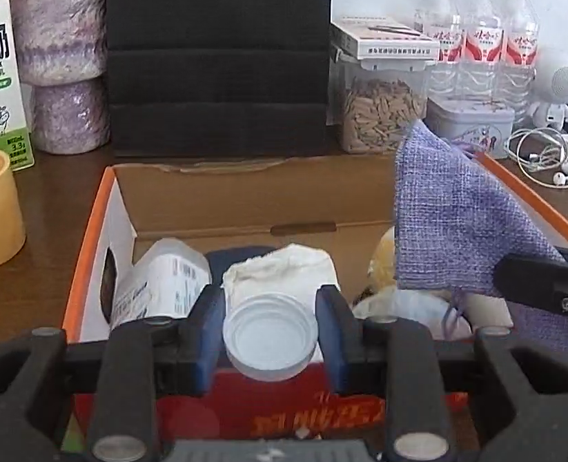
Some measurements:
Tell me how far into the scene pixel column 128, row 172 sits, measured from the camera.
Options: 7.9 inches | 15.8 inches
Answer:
15.8 inches
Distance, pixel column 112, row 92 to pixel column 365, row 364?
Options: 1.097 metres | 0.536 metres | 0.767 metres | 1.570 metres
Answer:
0.536 metres
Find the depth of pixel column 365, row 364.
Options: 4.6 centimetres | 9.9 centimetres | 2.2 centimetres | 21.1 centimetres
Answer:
9.9 centimetres
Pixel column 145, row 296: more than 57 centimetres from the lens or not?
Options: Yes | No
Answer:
No
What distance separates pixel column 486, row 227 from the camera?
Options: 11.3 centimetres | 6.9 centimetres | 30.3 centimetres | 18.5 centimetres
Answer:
18.5 centimetres
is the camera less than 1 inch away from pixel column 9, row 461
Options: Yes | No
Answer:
No
